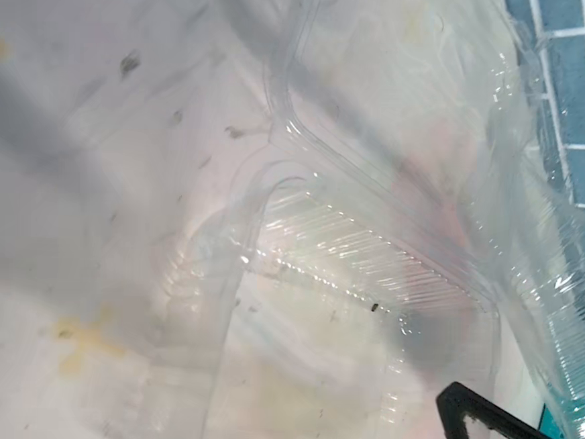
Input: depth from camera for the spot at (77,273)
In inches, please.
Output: 6.3 inches.
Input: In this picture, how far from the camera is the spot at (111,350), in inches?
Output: 6.6 inches.
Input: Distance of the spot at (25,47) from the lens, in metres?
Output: 0.145 metres.
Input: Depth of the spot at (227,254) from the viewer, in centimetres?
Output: 19.4 centimetres.
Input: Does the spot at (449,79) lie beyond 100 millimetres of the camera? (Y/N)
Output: Y.
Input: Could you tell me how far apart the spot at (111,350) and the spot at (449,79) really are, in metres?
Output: 0.242 metres.
